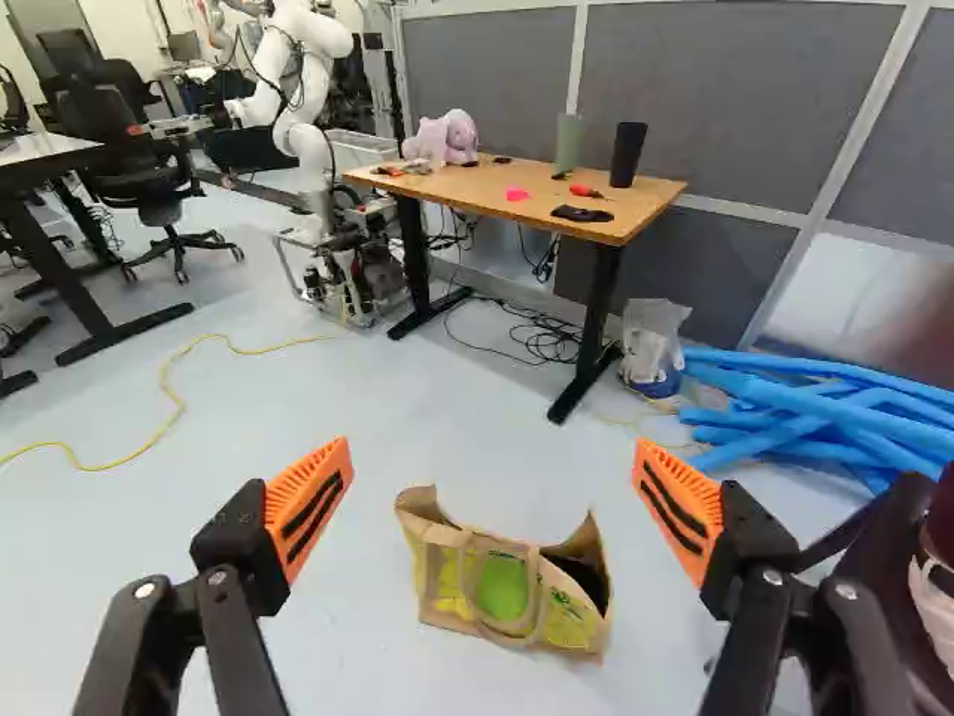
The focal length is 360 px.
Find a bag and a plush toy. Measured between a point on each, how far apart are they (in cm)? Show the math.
Bag: pixel (509, 592), depth ≈ 76.2 cm
Plush toy: pixel (444, 140), depth ≈ 121.0 cm
Difference in the image plane ≈ 127.8 cm
Depth difference = 121.0 − 76.2 = 44.8 cm
Total distance = √(difference in the image plane² + depth difference²) = √(127.8² + 44.8²) = 135.4 cm
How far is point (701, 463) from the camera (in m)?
1.105
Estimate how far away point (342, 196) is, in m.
1.391
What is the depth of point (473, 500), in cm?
107.8
